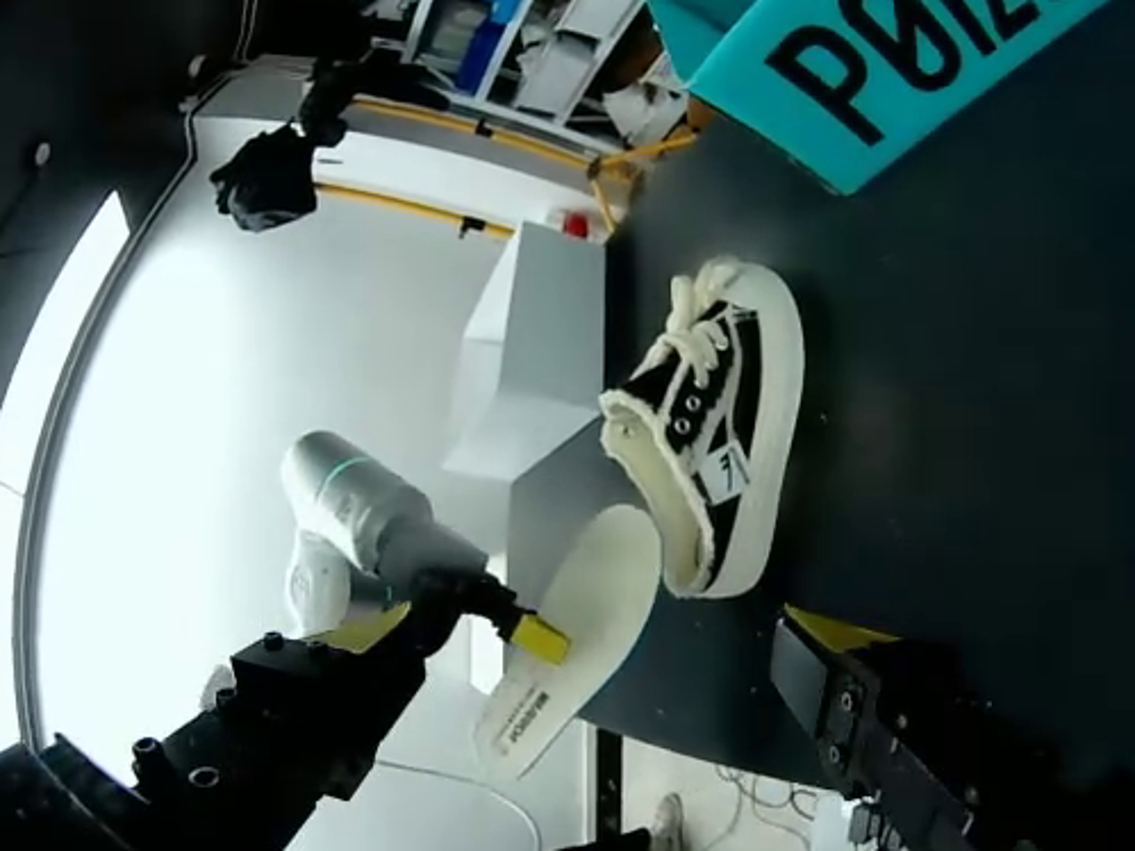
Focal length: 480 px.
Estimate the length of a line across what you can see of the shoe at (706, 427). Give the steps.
True size ≈ 13.5 cm
Edges: (602, 407), (789, 443)
Apparent size = sqrt((789 - 602)^2 + (443 - 407)^2) = 190 px
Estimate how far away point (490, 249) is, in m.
2.092
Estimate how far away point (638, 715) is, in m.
0.424
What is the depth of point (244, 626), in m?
1.210
